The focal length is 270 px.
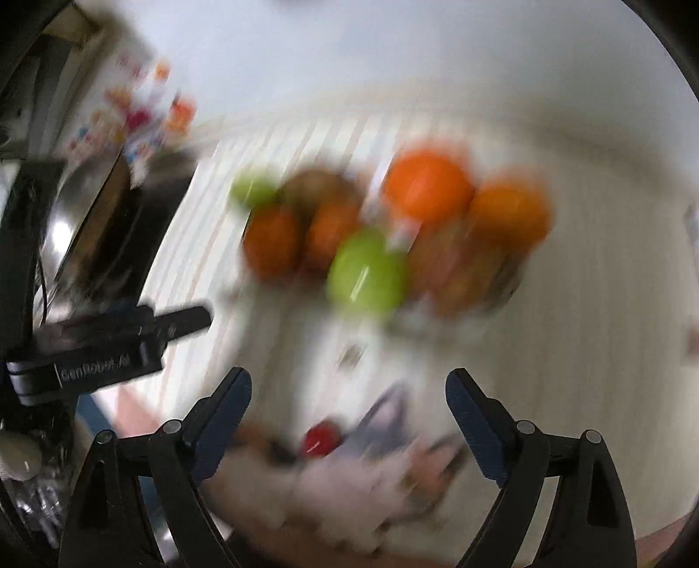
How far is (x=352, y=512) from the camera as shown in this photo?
182 millimetres

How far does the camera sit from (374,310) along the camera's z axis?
0.593 ft

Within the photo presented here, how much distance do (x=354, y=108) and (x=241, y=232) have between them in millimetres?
231

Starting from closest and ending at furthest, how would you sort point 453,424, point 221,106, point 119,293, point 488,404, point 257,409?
point 488,404
point 453,424
point 257,409
point 221,106
point 119,293

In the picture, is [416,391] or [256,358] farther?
[256,358]

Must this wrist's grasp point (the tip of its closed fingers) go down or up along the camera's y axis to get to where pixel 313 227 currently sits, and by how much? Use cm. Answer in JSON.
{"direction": "up", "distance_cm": 9.3}

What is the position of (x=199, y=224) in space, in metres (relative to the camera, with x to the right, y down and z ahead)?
(-0.222, -0.107, 0.351)

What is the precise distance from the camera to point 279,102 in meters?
0.327

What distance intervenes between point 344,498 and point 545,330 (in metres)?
0.227

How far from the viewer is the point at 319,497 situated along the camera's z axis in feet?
0.638

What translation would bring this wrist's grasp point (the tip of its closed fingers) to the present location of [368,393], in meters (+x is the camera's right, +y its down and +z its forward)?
(0.016, 0.044, 0.086)

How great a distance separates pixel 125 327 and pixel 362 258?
0.152 m

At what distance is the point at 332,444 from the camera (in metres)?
0.206

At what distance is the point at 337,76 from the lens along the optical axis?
0.884 feet

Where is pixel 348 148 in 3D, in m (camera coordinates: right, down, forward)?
(0.002, -0.188, 0.308)

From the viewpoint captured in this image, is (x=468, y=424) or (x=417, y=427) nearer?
(x=468, y=424)

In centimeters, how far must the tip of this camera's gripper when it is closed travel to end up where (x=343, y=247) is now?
9.0

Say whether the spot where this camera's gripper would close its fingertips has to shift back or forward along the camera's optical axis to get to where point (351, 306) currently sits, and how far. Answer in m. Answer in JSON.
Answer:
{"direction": "forward", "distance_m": 0.054}

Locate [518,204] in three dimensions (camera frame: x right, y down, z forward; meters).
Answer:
(0.116, -0.062, 0.149)

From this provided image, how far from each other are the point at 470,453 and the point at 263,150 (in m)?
0.461

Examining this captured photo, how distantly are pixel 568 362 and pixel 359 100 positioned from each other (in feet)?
1.273

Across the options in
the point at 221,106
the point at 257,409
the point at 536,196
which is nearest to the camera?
the point at 536,196

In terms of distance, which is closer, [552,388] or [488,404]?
[488,404]

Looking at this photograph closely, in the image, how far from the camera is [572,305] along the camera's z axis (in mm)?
182

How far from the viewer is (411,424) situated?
19.7 cm

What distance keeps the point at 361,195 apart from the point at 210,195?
25.4 cm

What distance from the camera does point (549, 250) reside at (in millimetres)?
202
